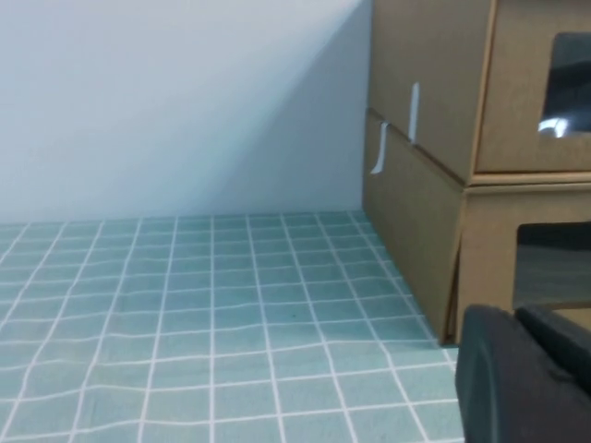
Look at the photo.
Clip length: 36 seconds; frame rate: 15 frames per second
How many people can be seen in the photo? None at all
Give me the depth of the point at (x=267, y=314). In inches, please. About 20.1 inches.
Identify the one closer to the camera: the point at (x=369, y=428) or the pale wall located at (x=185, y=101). The point at (x=369, y=428) is nearer.
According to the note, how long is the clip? The clip is 36 seconds long.
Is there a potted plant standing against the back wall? No, there isn't one
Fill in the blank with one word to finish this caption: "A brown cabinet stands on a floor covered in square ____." Tiles
